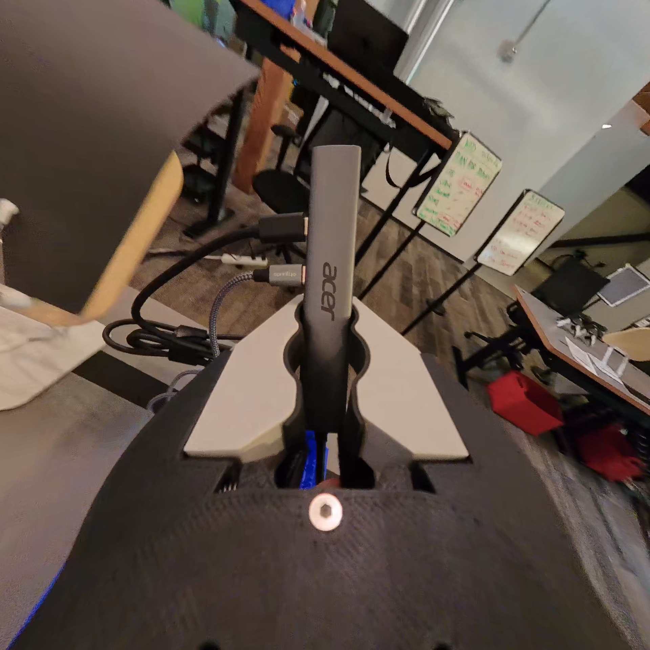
Operator: Does the camera see the point at (80, 102) from a shorter distance than the point at (315, 192)? Answer yes or no.
Robot: No.
Operator: how far between the point at (315, 192) and the point at (165, 140)
I need it in m.
Robot: 0.30 meters.
Operator: Which is further into the scene, the point at (290, 360) or the point at (393, 279)?
Robot: The point at (393, 279).
